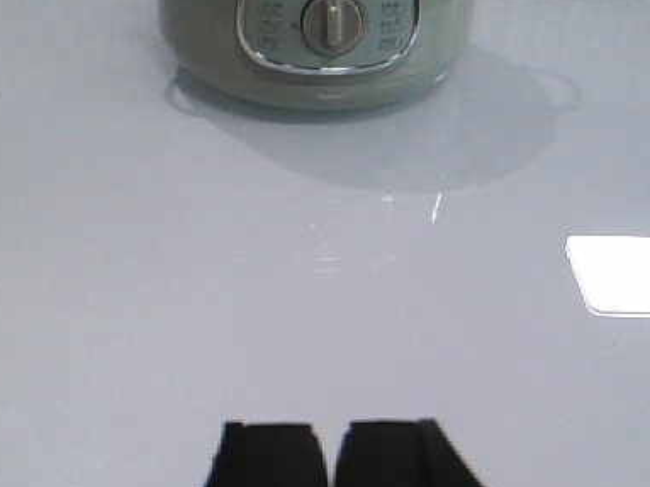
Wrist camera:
Where along the depth axis is the spot at pixel (353,129), counting from the camera? (Unit: centimetres) Roughly is fine.
Answer:
62 cm.
Compute the depth of the spot at pixel (545,194) in camera coordinates. (Unit: centimetres) Roughly is fine.
Answer:
56 cm.
The spot at pixel (491,139) vs the spot at pixel (274,436): is the first one nearer the camera?
Answer:
No.
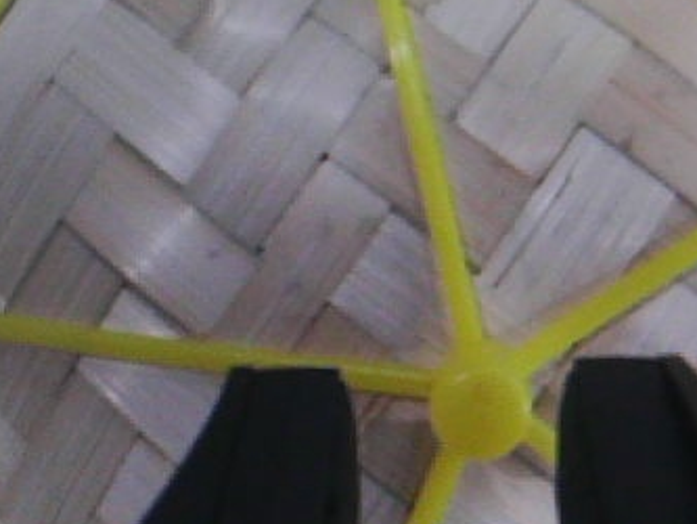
Where along the depth axis is the spot at pixel (601,367), counting from the camera? (Unit: centimetres) Roughly is fine.
Answer:
11 cm.
Compute the depth of the spot at pixel (19,246) in camera coordinates. (Unit: centimetres) Roughly is fine.
Answer:
17 cm.
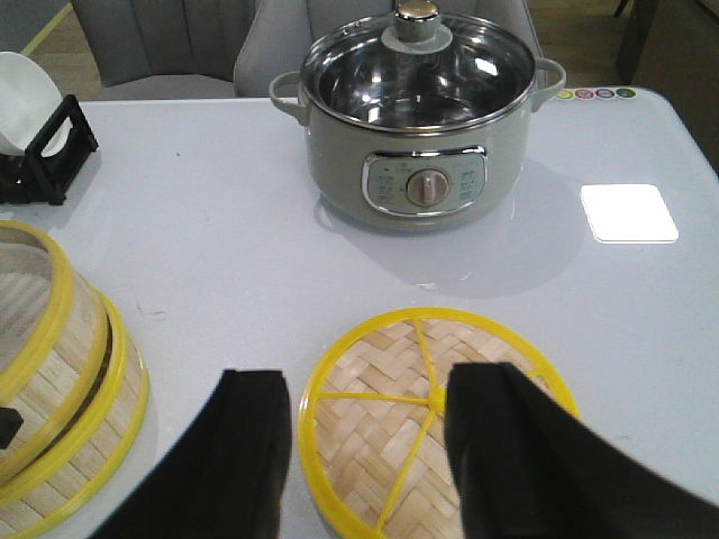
Where along the depth axis is the spot at pixel (388,221), counting from the camera? (Unit: centimetres) Roughly is fine.
Answer:
58 cm.
Compute the depth of the spot at pixel (140,464) in camera coordinates. (Unit: centimetres) Roughly is fine.
Answer:
44 cm.
